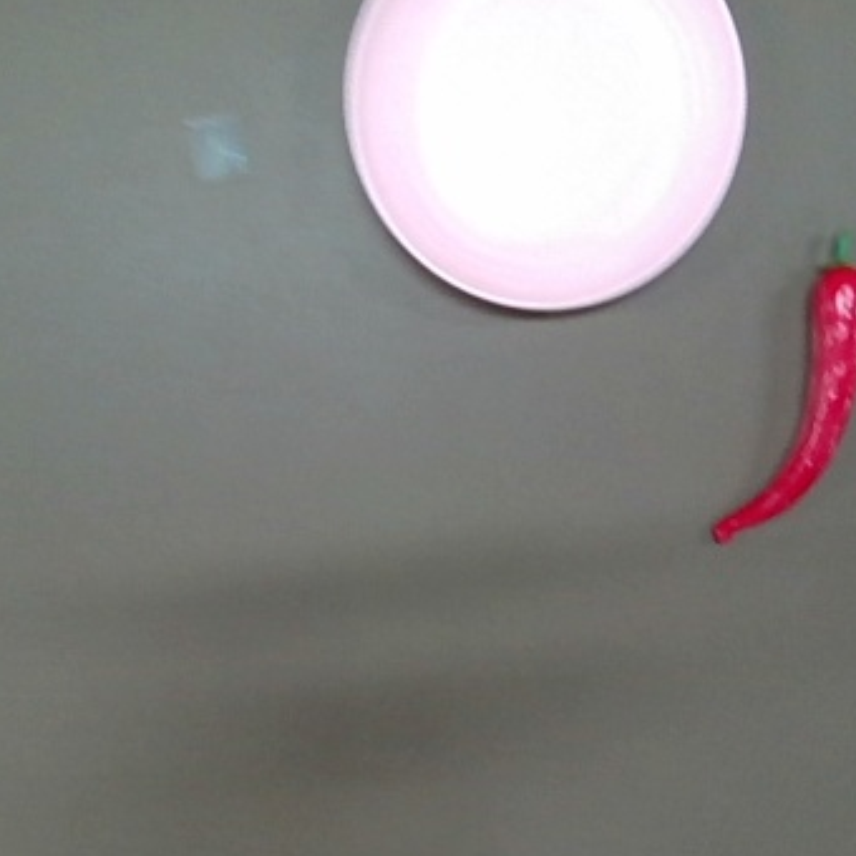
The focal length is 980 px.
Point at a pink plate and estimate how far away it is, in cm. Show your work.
Pixel: (547, 84)
Edges: (348, 122), (743, 122)
Size in the image = 743 - 348 = 395 px
Actual size ≈ 19.7 cm
Depth = focal length × actual size / size in the image = 980 × 19.7 / 395 = 48.9 cm
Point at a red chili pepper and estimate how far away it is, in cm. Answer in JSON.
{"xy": [842, 293], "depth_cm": 50.4}
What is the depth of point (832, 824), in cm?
59.2
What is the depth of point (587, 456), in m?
0.542
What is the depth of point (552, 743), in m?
0.575
